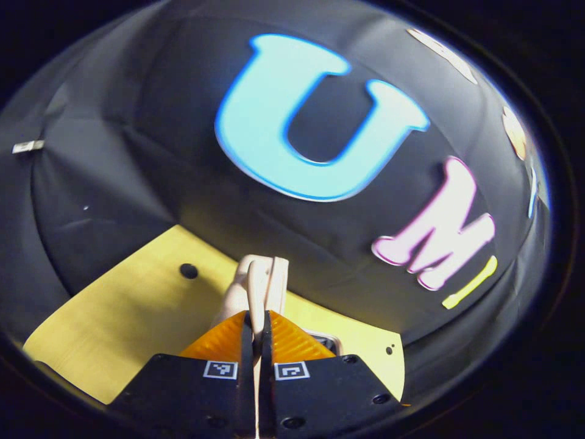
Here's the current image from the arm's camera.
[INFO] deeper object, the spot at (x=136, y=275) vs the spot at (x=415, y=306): the spot at (x=415, y=306)
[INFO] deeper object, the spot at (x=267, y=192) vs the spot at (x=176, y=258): the spot at (x=176, y=258)
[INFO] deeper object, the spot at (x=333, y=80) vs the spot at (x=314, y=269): the spot at (x=314, y=269)
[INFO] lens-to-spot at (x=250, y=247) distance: 50 centimeters
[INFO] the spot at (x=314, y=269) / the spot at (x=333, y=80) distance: 47 centimeters
